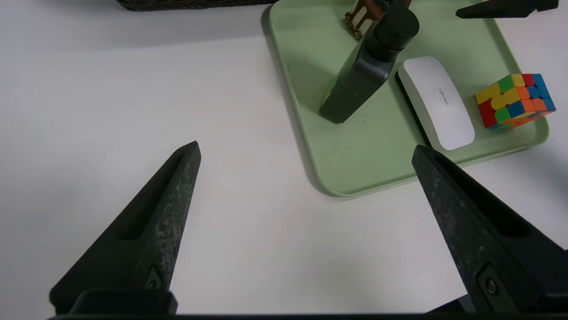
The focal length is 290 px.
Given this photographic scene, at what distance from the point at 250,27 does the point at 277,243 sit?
0.266 metres

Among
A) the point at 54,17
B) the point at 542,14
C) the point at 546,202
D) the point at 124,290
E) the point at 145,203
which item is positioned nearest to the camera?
the point at 124,290

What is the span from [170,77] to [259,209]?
0.584ft

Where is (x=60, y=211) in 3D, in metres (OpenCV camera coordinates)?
(-0.204, 0.045, 0.258)

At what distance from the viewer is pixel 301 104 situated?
344 millimetres

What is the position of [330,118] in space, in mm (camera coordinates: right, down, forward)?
(55, -52, 340)

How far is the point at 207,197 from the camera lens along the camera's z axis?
291mm

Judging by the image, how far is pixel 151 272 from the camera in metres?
0.076

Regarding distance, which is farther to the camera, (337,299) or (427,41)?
(427,41)

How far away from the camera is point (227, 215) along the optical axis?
0.290 metres

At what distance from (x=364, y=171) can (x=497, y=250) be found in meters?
0.266

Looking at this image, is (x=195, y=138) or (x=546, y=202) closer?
(x=195, y=138)

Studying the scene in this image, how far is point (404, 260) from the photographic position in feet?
1.049

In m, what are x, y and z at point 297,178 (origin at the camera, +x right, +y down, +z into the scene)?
(0.015, 0.018, 0.319)

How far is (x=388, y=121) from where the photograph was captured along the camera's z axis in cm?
36.7

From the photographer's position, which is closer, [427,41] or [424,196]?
[424,196]

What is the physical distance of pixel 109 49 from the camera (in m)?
0.312

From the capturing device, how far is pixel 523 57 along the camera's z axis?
1.543 ft

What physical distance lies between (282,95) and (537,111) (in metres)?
0.321

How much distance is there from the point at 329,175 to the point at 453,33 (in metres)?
0.329

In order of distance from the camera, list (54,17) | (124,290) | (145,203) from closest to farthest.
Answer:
(124,290)
(145,203)
(54,17)

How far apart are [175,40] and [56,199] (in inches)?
8.21

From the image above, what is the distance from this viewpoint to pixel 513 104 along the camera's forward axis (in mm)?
364
